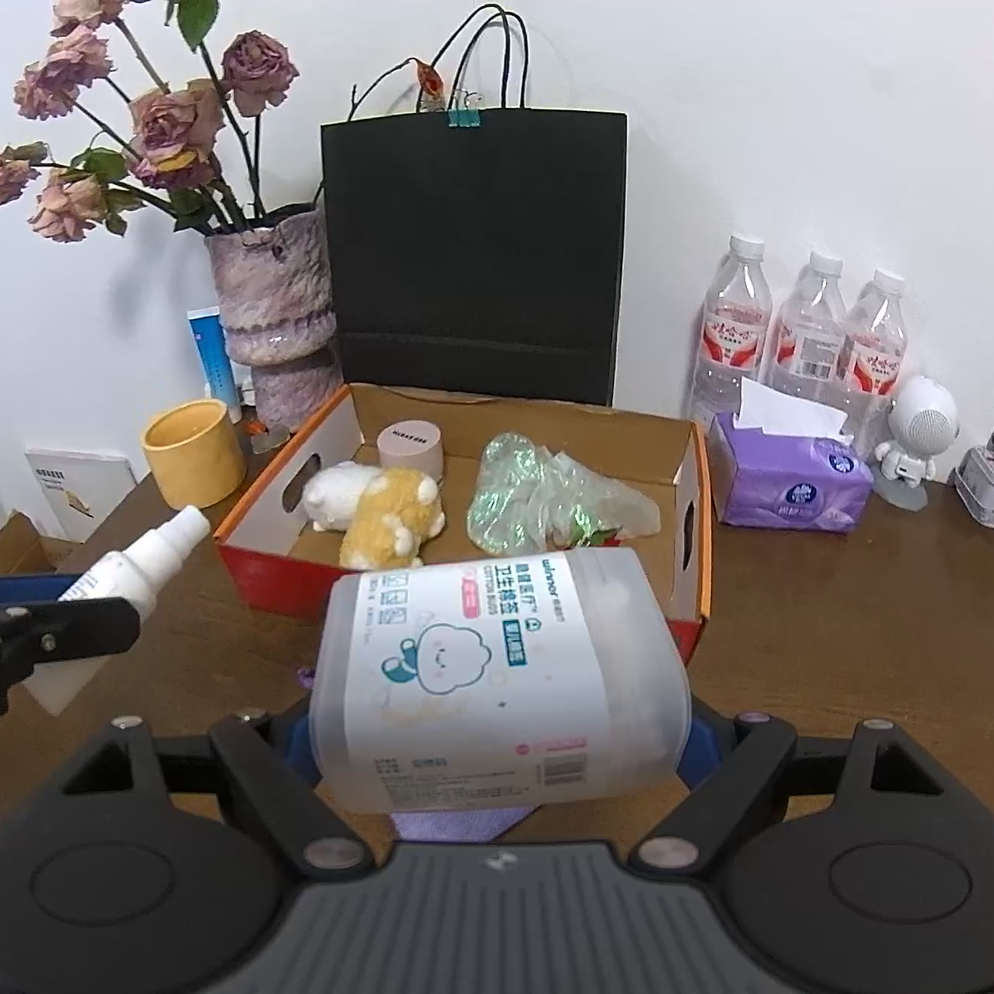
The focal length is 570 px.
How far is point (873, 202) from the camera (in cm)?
36.9
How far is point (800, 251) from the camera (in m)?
0.43
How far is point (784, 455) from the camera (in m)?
0.43
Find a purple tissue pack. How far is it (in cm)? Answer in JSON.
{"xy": [768, 481], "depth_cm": 42.7}
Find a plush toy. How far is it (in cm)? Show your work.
Position in the image: (398, 512)
Edge pixels: (356, 508), (428, 538)
Size in the image = sqrt((428 - 356)**2 + (538 - 508)**2) = 78 px
Actual size ~ 5.7 cm
Distance from the camera = focal length * actual size / size in the image = 570 * 5.7 / 78 = 41.7 cm
